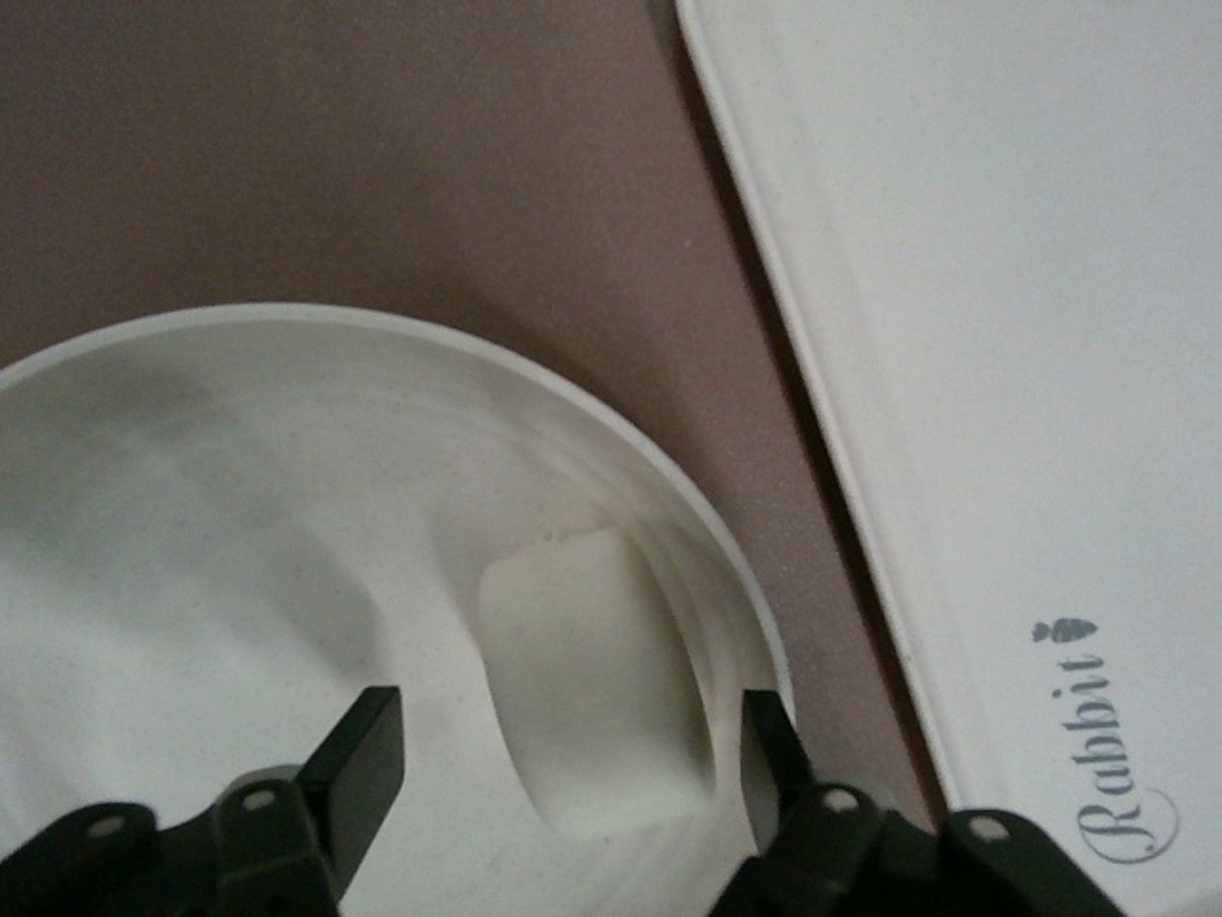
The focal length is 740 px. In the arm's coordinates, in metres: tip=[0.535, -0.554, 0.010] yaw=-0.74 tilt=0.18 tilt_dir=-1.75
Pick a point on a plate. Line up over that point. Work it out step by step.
Plate: at (230, 497)
Going straight down, the gripper lands at: (570, 746)
Error right in the image ≈ -0.068 m
Error up in the image ≈ 0.058 m
Image right, in the arm's axes = (cos(yaw), sin(yaw)) = (cos(-0.74), sin(-0.74)) = (0.738, -0.674)
Image up, in the arm's axes = (-sin(yaw), cos(yaw)) = (0.674, 0.738)
Move = error right × image right + error up × image up = -0.068 × (0.738, -0.674) + 0.058 × (0.674, 0.738) = (-0.011, 0.089) m
New position = tip + move = (0.535, -0.554) + (-0.011, 0.089) = (0.524, -0.465) m
Length of the move = √((-0.011)² + 0.089²) = 0.090 m
Lined up before moving (within 0.02 m)? 0.090 ≥ 0.02, so no
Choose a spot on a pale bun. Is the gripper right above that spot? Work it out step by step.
Pale bun: at (592, 698)
Going straight down, the gripper lands at: (570, 746)
Error right in the image ≈ 0.004 m
Error up in the image ≈ 0.020 m
Image right, in the arm's axes = (cos(yaw), sin(yaw)) = (cos(-0.74), sin(-0.74)) = (0.738, -0.674)
Image up, in the arm's axes = (-sin(yaw), cos(yaw)) = (0.674, 0.738)
Move = error right × image right + error up × image up = 0.004 × (0.738, -0.674) + 0.020 × (0.674, 0.738) = (0.016, 0.012) m
New position = tip + move = (0.535, -0.554) + (0.016, 0.012) = (0.551, -0.542) m
Length of the move = √(0.016² + 0.012²) = 0.02000 m
Lined up (within 0.02 m)? 0.02000 ≥ 0.02, so no
